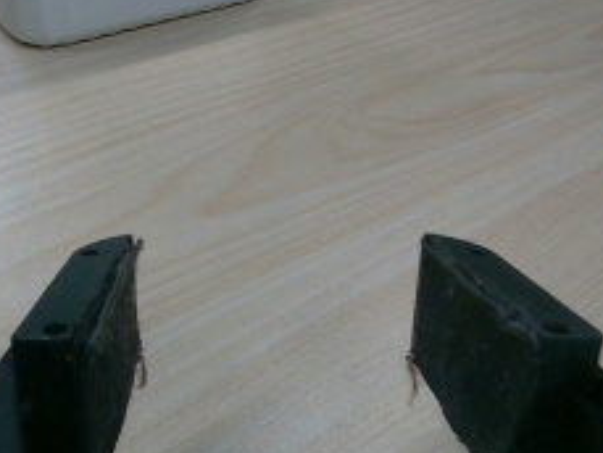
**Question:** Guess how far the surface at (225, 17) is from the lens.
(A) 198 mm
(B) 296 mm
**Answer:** (B)

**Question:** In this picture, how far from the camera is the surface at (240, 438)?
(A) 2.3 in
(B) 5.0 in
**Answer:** (B)

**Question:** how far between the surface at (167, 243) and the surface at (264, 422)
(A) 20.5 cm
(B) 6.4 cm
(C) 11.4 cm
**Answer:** (B)

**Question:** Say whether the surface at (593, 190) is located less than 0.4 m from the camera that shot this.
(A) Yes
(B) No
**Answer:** (A)

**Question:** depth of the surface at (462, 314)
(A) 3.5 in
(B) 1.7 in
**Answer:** (A)

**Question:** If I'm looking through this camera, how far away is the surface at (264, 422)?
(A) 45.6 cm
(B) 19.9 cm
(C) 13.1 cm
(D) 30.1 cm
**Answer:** (C)

